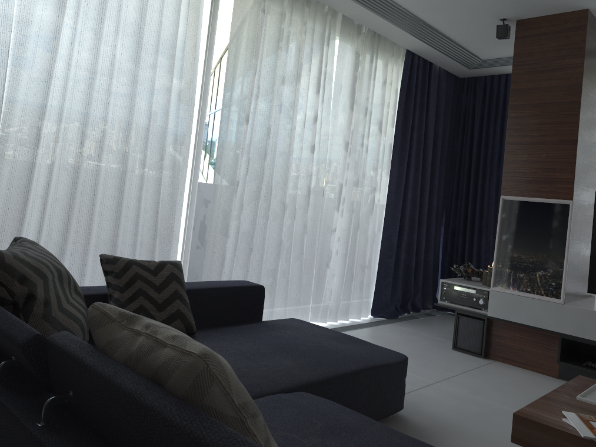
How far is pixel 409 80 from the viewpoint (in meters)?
4.98

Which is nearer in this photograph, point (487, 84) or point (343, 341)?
point (343, 341)

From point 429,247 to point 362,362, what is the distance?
3.30 metres

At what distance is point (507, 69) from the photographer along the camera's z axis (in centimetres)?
513

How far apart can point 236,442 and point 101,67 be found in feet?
8.39

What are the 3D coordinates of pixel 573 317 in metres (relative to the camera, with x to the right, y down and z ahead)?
(1.81, 0.61, 3.49)

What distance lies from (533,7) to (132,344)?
12.0 feet

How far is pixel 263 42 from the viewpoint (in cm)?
358

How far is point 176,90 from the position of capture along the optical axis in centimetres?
319

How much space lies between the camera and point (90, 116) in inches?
111

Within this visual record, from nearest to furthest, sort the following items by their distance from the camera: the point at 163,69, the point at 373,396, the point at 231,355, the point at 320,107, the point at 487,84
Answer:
the point at 231,355, the point at 373,396, the point at 163,69, the point at 320,107, the point at 487,84

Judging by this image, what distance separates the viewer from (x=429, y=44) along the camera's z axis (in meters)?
4.61

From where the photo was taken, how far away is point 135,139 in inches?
121

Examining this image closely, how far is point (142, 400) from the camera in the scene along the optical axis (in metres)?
1.00

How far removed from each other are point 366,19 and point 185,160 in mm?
1996

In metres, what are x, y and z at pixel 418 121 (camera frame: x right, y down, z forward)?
(1.21, -1.03, 5.15)

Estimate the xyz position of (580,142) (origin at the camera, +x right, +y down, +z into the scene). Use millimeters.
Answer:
(1967, -567, 3581)

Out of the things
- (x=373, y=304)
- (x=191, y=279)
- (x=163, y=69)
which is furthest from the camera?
(x=373, y=304)

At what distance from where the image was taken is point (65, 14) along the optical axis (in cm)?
269

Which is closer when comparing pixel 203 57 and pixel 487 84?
pixel 203 57

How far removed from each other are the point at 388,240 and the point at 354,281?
561 millimetres

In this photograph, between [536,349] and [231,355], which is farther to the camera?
[536,349]

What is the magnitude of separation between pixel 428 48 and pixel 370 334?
264cm
